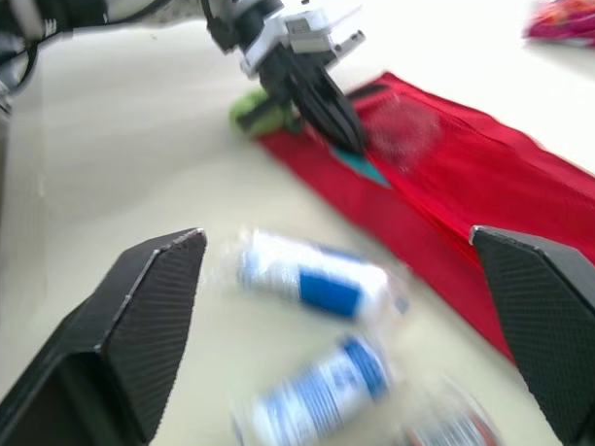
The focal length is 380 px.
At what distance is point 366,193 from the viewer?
28.8 centimetres

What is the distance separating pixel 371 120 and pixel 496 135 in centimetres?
10.7

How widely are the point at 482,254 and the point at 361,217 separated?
0.590 feet

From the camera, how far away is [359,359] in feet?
0.625

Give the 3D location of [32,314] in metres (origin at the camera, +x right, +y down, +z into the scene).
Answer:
(-0.163, 0.056, 0.233)

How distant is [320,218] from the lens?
0.921ft

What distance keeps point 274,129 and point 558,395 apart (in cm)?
30.9

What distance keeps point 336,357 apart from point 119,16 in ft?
0.909

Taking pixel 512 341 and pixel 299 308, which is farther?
pixel 299 308

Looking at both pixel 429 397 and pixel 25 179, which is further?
pixel 25 179

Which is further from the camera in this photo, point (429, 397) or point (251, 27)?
point (251, 27)

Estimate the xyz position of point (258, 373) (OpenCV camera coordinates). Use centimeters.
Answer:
(-2.1, 8.1, 20.5)

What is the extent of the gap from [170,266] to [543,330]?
0.243ft

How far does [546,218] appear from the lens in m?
0.265

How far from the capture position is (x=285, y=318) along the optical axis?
0.227 meters

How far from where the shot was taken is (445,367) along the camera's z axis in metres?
0.206

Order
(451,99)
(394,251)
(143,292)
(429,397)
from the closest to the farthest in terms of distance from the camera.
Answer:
(143,292)
(429,397)
(394,251)
(451,99)

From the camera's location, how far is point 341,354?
0.640 ft

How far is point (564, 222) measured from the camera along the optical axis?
262 millimetres

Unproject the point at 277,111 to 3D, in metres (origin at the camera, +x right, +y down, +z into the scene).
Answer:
(-0.017, -0.094, 0.321)

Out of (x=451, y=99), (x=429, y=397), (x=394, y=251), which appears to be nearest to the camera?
(x=429, y=397)

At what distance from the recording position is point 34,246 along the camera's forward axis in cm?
27.0

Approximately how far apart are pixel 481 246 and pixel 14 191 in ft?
1.144
